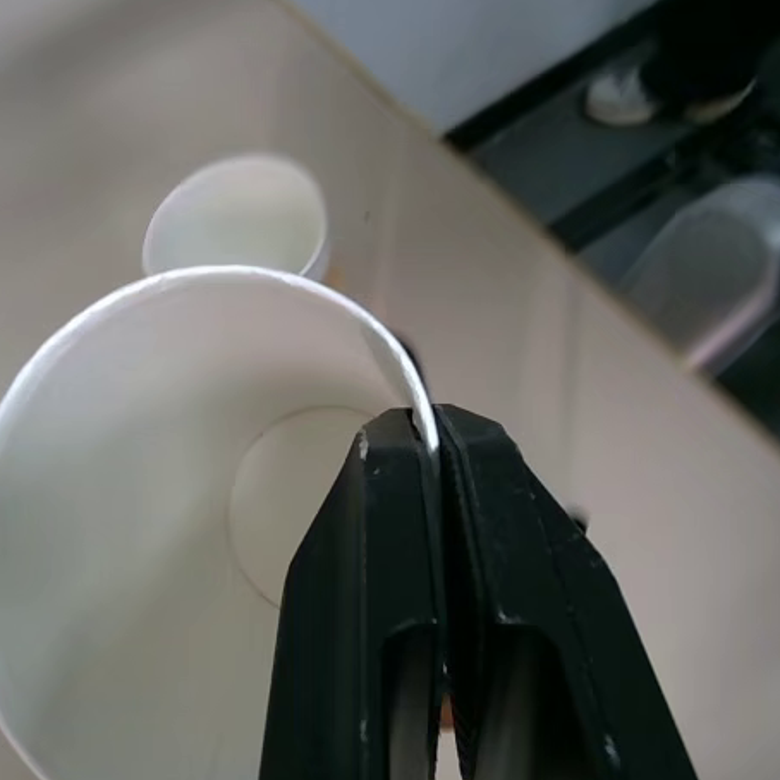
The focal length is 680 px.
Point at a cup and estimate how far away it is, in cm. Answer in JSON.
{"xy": [251, 208], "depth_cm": 27.4}
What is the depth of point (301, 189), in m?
0.261
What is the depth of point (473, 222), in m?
0.327
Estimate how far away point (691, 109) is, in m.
1.122
